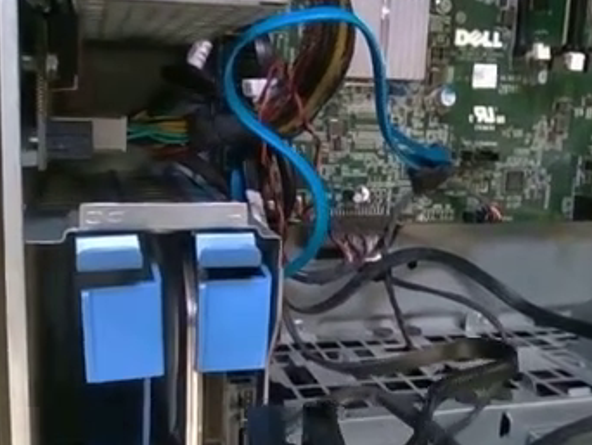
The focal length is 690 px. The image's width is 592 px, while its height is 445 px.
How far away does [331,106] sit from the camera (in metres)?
0.326

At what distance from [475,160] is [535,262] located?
0.273ft

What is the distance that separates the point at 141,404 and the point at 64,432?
2.72 inches

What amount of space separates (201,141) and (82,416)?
0.129m

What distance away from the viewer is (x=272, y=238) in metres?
0.187

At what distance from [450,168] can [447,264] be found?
54mm

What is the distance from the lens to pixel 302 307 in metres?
0.350

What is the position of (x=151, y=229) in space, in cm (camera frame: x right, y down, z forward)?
(-3.8, 0.2, 17.7)

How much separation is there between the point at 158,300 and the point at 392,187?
7.40 inches

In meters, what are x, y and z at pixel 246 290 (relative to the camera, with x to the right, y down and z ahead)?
(-0.014, 0.018, 0.186)

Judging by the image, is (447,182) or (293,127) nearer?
(293,127)

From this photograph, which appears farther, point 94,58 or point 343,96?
point 343,96

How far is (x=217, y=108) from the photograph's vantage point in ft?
0.846

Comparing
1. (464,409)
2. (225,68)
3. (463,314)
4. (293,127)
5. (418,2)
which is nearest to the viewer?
(225,68)

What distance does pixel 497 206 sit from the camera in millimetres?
365

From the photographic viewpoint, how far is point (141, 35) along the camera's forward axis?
9.50 inches

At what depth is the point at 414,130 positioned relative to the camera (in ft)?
1.124

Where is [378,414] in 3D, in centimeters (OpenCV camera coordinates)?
(3.2, 7.6, 27.6)

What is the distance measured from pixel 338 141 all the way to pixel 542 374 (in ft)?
0.470

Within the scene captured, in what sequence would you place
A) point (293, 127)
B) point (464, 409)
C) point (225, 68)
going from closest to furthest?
1. point (225, 68)
2. point (293, 127)
3. point (464, 409)

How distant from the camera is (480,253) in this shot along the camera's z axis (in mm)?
382

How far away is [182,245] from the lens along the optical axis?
0.609ft

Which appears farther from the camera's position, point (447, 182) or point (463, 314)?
point (463, 314)
